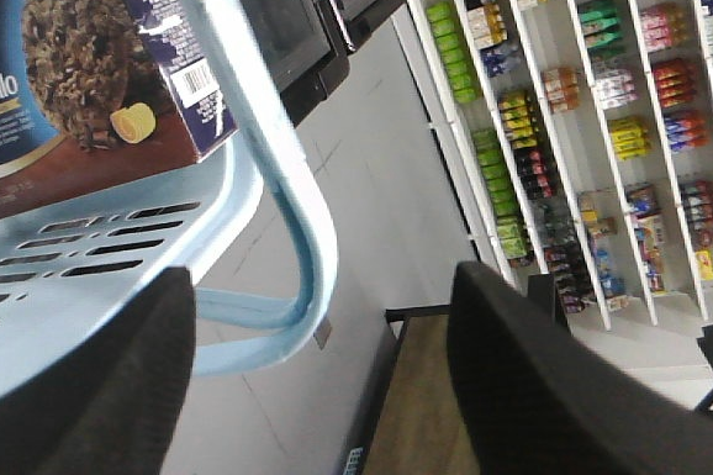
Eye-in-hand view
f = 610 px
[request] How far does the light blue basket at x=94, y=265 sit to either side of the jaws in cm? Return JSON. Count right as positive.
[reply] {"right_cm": -10.1}
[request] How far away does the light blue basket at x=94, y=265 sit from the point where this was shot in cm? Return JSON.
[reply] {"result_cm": 27.3}
